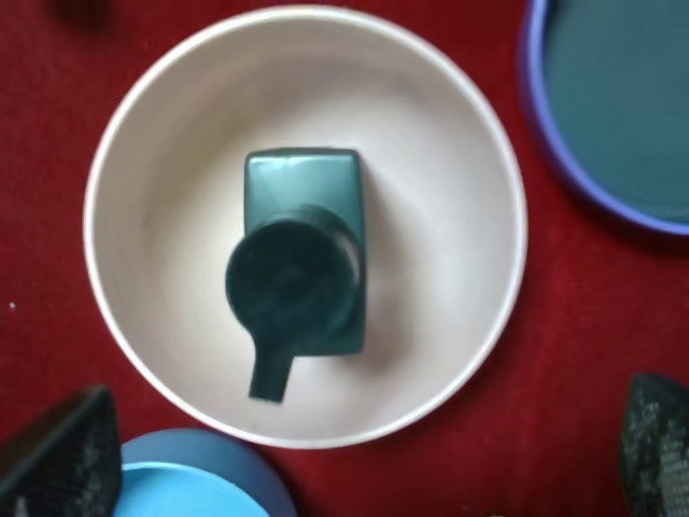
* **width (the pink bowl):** 5.9 inches
